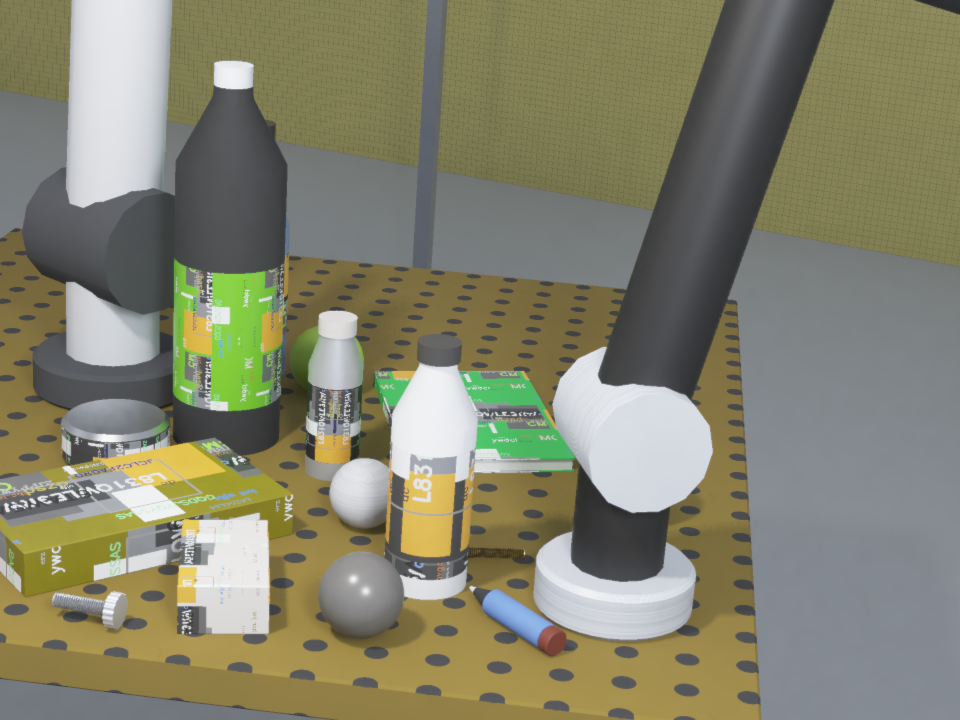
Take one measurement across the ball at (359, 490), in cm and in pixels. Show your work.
Real size ≈ 5.0 cm
Opposite edges: (359, 459), (359, 527)
Size in pixels = 527 - 459 = 68 px
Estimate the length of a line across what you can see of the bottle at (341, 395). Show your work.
Real size ≈ 4.2 cm
Opposite edges: (307, 394), (361, 397)
Size in pixels = sqrt((361 - 307)^2 + (397 - 394)^2) = 54 px
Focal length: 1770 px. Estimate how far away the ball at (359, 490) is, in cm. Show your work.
Distance from the camera = focal length * real size / size in pixels = 1770 * 5.0 / 68 = 130.1 cm
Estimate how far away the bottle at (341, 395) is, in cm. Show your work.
Distance from the camera = focal length * real size / size in pixels = 1770 * 4.2 / 54 = 137.7 cm
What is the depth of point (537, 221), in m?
4.635
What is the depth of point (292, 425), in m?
1.507
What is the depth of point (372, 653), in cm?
115.0
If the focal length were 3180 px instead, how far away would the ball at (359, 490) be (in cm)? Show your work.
Distance from the camera = focal length * real size / size in pixels = 3180 * 5.0 / 68 = 233.8 cm
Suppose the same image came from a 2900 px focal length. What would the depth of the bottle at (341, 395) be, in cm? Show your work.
Distance from the camera = focal length * real size / size in pixels = 2900 * 4.2 / 54 = 225.6 cm
